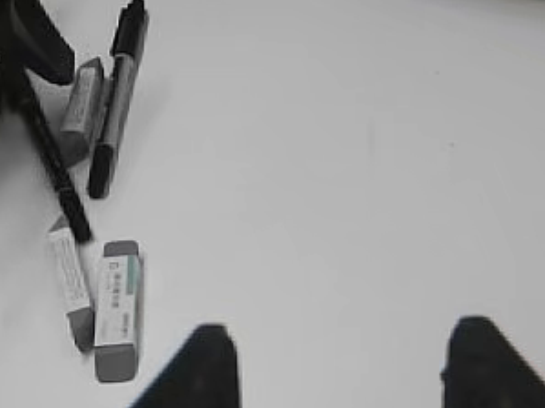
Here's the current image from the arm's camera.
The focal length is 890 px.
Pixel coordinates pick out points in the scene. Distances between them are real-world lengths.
The distance separating the spot at pixel (321, 212) and the spot at pixel (458, 208) is roughly 6.2 cm.
The image puts the spot at pixel (93, 179) at a depth of 41.6 cm.
From the lens, the spot at pixel (41, 281) is about 38.8 cm away.
The vector from the spot at pixel (10, 248) to the spot at pixel (493, 48) has a length of 25.7 cm.
Of the spot at pixel (458, 208) and the spot at pixel (493, 48), the one sitting further away is the spot at pixel (493, 48).
From the lens, the spot at pixel (321, 212) is about 40.2 cm away.
